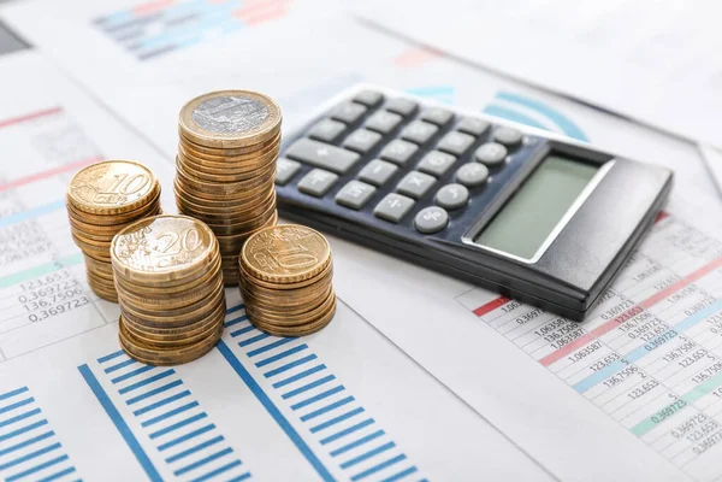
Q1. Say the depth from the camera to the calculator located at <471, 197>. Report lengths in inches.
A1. 14.2 inches.

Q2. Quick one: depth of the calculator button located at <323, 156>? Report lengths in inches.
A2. 14.7 inches.

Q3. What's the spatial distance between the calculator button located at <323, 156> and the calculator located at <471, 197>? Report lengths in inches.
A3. 1.6 inches.

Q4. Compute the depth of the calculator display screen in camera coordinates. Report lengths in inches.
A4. 14.2 inches.

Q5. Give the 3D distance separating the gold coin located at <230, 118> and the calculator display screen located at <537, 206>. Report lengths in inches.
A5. 3.3 inches.

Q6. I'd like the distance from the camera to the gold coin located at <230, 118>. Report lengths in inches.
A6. 13.1 inches.

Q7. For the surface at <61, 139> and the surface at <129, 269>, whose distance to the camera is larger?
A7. The surface at <61, 139>.

